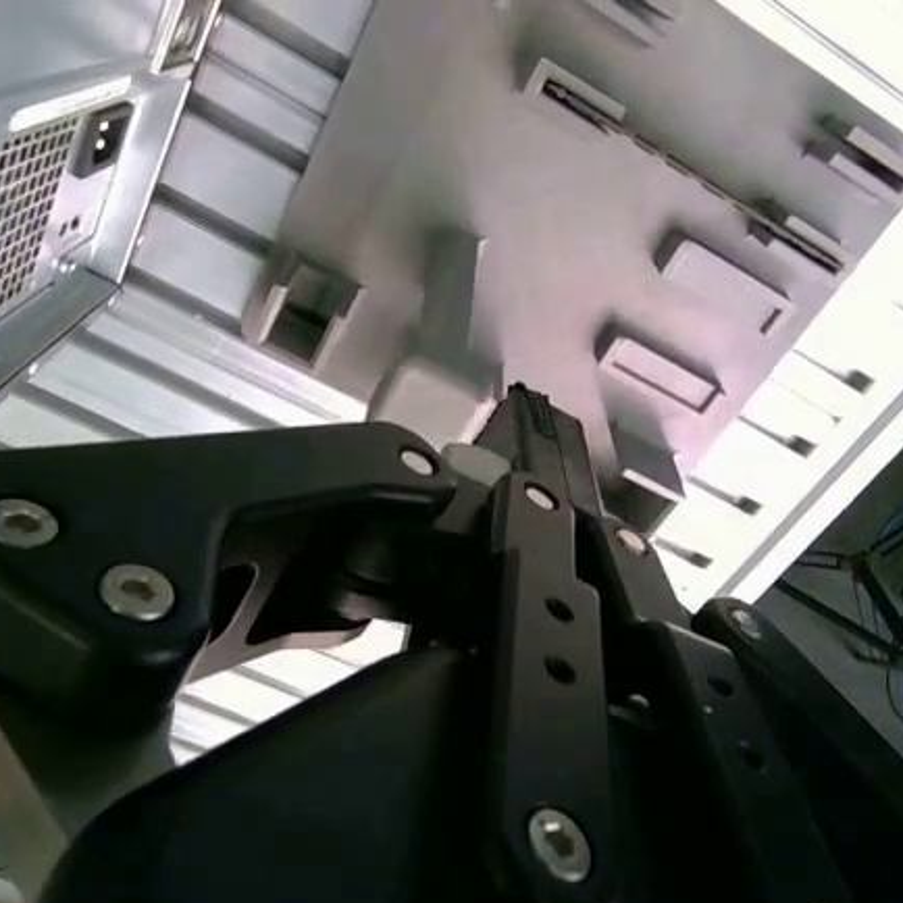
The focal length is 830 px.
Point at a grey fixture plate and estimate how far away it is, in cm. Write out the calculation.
Pixel: (435, 144)
Edges: (332, 112), (812, 318)
Size in the image = √((812 - 332)² + (318 - 112)²) = 522 px
Real size ≈ 21.7 cm
Distance = focal length × real size / size in the image = 830 × 21.7 / 522 = 34.5 cm
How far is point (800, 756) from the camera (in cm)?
10.6
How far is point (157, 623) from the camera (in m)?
0.07
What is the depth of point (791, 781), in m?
0.09
